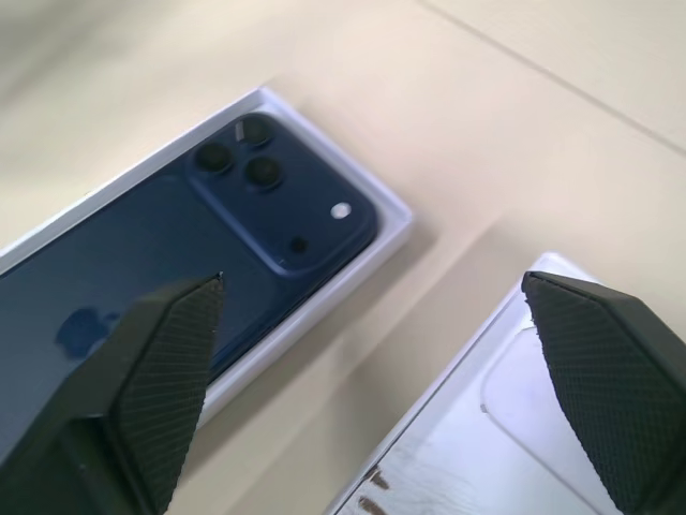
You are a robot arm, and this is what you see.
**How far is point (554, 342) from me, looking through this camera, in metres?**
About 0.088 metres.

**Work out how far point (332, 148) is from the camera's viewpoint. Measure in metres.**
About 0.177 metres.

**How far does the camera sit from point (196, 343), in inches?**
About 3.2 inches.

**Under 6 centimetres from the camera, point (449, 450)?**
No.

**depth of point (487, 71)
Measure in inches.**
About 8.1 inches.

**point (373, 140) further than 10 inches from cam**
No.

